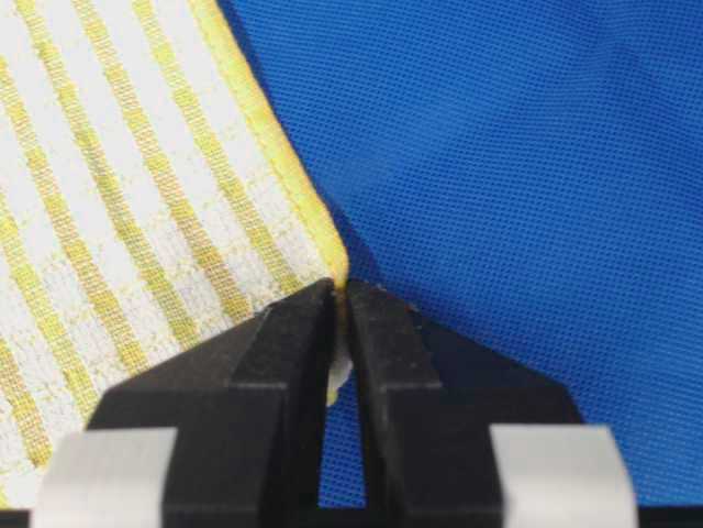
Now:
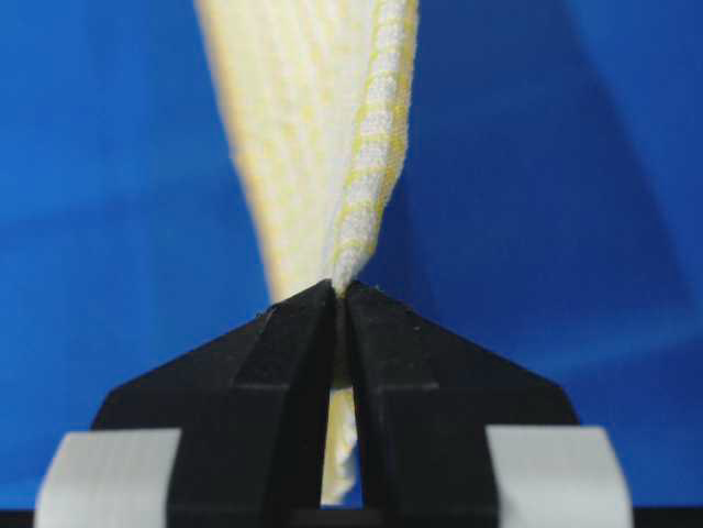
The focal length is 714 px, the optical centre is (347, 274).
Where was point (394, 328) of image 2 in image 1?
on the gripper
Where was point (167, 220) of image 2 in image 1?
out of view
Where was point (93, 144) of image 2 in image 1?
out of view
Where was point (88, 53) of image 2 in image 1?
out of view
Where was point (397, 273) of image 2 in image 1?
out of view
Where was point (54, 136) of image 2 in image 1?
out of view
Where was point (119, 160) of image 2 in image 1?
out of view
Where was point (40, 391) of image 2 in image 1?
out of view
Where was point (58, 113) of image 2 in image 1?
out of view
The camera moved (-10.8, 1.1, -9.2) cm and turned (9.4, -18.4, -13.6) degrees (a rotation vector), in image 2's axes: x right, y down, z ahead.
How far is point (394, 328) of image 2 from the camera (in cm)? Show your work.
Same point in image 1: it moves with the camera, so can't triangulate
Estimated depth ~ 11.3 cm
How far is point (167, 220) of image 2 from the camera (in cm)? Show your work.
Same point in image 1: out of view, so can't triangulate
Estimated depth ~ 33.4 cm
